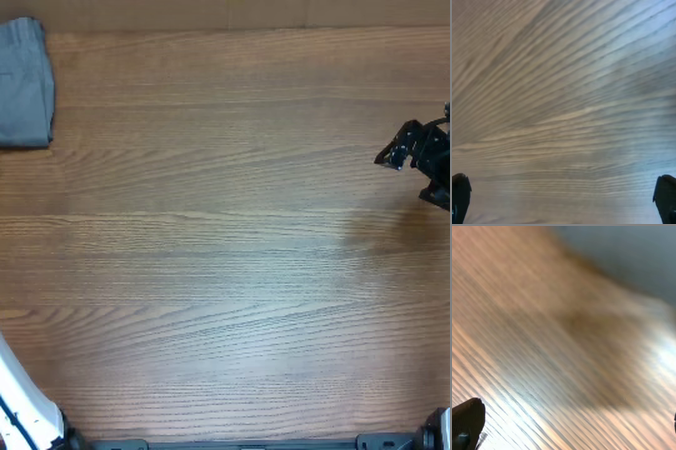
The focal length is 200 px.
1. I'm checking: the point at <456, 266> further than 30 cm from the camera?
No
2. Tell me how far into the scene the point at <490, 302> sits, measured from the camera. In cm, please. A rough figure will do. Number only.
16
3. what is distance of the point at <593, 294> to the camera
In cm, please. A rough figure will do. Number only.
14
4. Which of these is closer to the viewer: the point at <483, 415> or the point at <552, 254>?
point at <483, 415>
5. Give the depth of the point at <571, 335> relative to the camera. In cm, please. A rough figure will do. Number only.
15
